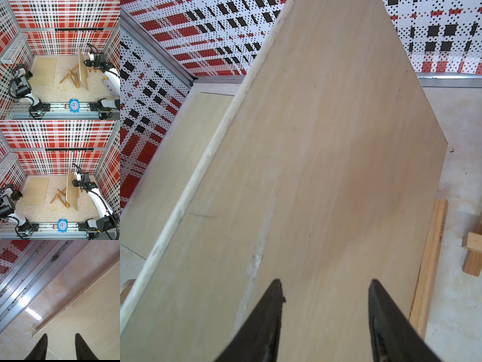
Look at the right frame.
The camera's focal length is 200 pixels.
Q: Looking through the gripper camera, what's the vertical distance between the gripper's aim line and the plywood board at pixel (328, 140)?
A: 4.3 centimeters up.
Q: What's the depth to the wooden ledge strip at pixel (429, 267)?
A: Approximately 28.8 centimeters.
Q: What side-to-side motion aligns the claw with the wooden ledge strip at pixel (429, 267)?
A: 15.2 centimeters right.
